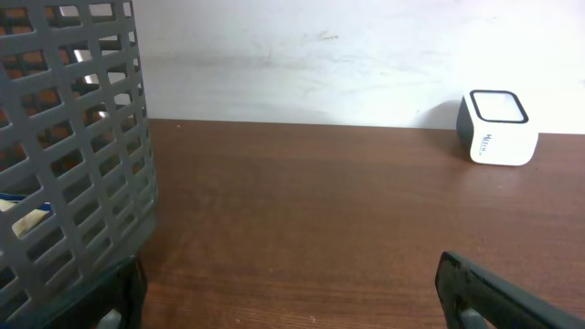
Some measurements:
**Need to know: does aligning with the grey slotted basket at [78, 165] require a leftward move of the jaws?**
Yes

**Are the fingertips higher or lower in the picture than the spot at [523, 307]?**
The fingertips are higher in the picture.

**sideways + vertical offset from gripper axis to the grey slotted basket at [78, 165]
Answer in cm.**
You'd move 16.7 centimeters left and 2.9 centimeters down.

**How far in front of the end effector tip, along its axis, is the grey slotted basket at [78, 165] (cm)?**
13.3 centimeters ahead.

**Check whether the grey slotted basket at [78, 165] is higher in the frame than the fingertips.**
Yes.

